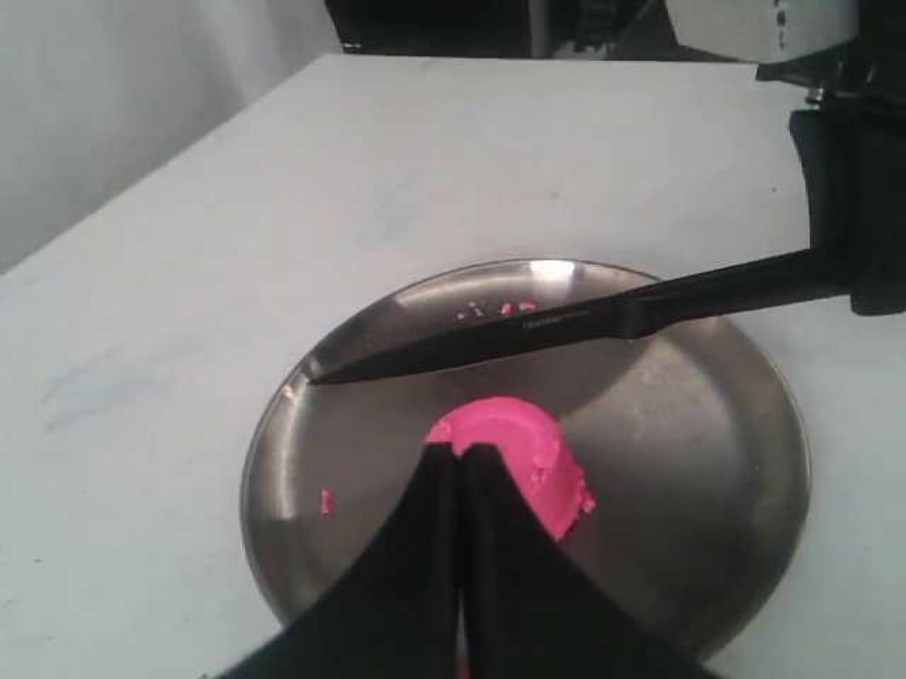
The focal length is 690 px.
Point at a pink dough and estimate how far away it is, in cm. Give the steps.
Pixel: (532, 446)
Edge pixels: (460, 407), (594, 509)
Size in pixels = sqrt((594 - 460)^2 + (509 - 407)^2) = 168 px
Physical size ≈ 7.5 cm
Distance = focal length * physical size / size in pixels = 690 * 7.5 / 168 = 30.8 cm
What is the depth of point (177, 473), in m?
0.37
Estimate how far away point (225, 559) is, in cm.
32.3
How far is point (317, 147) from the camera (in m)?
0.66
